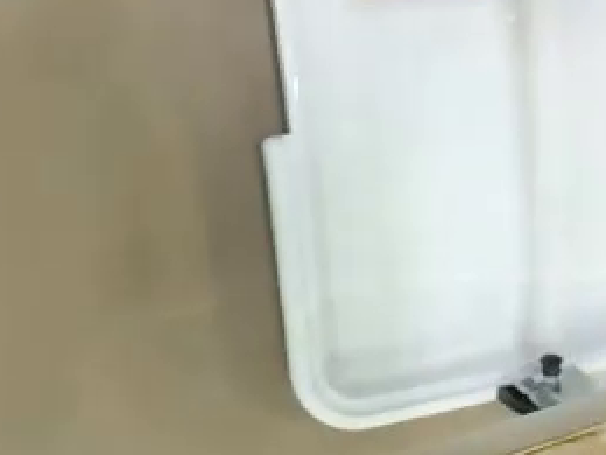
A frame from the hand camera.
1. What depth would a depth sensor at the camera report for point 166,85?
439 mm
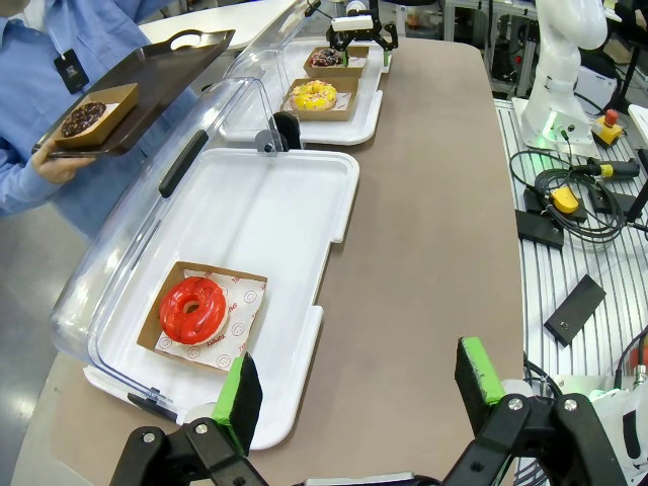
2. What depth would a depth sensor at the camera report for point 76,22?
475 mm
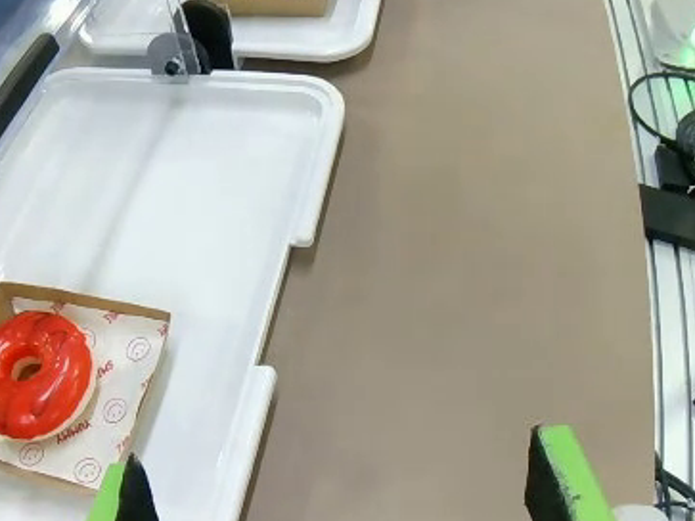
3. What depth would a depth sensor at the camera report for the red donut at 27,374?
423 mm
